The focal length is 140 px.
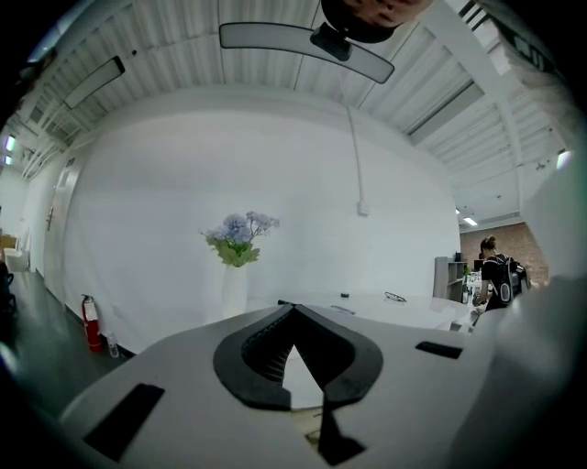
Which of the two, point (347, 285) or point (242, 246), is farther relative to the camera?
point (347, 285)

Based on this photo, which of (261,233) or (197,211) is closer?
(261,233)

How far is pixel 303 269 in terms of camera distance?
0.769 m

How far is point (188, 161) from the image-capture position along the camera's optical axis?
72.2 centimetres

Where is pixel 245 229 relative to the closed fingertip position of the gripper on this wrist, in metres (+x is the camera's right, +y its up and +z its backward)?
(-0.122, 0.068, -0.217)

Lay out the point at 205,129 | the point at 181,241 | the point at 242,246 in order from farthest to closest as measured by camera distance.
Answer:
the point at 205,129
the point at 181,241
the point at 242,246

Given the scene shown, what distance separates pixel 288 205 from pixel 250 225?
1.634 ft

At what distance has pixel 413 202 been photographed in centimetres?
105.0

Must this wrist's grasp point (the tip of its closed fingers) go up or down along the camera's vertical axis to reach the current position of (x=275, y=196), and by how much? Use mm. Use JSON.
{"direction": "up", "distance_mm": 285}

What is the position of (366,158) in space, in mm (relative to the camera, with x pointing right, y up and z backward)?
(622, 644, -995)

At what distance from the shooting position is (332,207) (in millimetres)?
861

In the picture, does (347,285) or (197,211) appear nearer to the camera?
(197,211)

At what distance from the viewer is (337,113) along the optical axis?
1.031 metres

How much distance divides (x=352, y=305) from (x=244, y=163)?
1.006m

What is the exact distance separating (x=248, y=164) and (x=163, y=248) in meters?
0.721

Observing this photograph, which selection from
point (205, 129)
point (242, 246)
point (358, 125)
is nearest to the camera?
point (242, 246)

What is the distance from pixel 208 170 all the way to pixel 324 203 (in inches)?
29.85

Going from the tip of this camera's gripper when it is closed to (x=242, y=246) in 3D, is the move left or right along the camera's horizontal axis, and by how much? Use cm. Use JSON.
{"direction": "left", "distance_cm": 13.2}

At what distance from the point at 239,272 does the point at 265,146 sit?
855 mm

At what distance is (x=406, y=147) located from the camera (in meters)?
1.188

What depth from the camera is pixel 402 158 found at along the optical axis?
1120mm

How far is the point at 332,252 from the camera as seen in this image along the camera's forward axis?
818 mm

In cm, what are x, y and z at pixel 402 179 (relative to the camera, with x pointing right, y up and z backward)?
(104.6, 53.8, -106.3)

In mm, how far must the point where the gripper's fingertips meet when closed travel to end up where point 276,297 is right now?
669

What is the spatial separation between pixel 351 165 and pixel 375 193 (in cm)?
28.6

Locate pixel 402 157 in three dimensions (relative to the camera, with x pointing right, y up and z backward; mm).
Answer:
(1166, 835, -1126)

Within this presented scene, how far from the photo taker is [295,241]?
0.785 m
